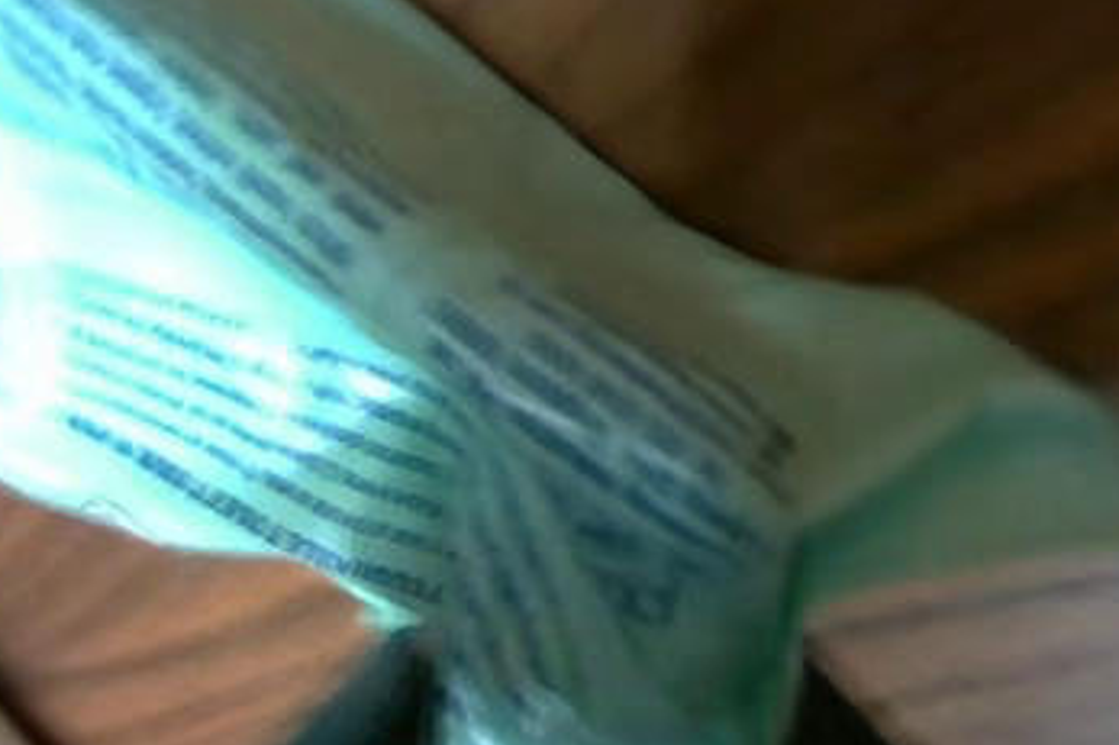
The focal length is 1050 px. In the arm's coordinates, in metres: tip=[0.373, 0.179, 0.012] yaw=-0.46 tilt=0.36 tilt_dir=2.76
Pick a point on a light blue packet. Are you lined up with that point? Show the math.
Light blue packet: at (198, 256)
Where the gripper would land: (584, 685)
Gap right in the picture ≈ -0.037 m
Gap up in the picture ≈ 0.036 m
Picture right, in the arm's axes = (cos(yaw), sin(yaw)) = (cos(-0.46), sin(-0.46)) = (0.896, -0.444)
Picture up, in the arm's axes = (-sin(yaw), cos(yaw)) = (0.444, 0.896)
Move = gap right * picture right + gap up * picture up = -0.037 * (0.896, -0.444) + 0.036 * (0.444, 0.896) = (-0.017, 0.049) m
Target = tip + move = (0.373, 0.179) + (-0.017, 0.049) = (0.356, 0.228) m
Length of the move = sqrt((-0.017)^2 + 0.049^2) = 0.052 m
Lined up (within 0.02 m)? 0.052 >= 0.02, so no
